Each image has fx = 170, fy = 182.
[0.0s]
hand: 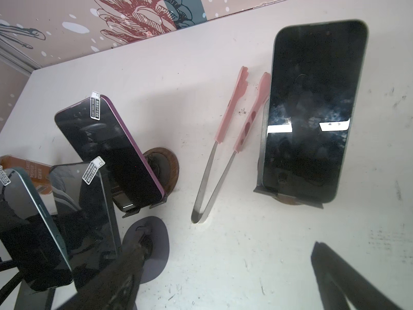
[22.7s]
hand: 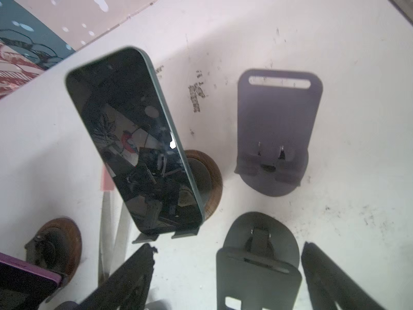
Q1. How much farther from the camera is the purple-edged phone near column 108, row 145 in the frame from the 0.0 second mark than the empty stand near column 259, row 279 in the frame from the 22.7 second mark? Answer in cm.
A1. 9.0

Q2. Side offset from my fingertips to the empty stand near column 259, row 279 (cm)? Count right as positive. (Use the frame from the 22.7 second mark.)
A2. 2.2

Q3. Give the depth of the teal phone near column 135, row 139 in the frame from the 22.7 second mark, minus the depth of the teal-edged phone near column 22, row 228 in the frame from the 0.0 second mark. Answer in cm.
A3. -6.6

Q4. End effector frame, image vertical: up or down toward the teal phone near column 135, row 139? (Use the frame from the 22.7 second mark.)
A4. up

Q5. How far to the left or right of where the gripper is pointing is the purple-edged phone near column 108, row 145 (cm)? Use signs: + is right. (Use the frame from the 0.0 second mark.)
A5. -14.7

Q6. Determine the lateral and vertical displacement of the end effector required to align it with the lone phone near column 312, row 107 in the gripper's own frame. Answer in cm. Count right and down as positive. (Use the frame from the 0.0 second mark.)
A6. [7.6, -5.1]

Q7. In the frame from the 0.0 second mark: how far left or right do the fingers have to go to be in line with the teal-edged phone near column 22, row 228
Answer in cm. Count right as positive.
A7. -24.3

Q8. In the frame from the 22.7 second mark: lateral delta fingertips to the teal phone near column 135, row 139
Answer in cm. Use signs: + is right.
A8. -7.4

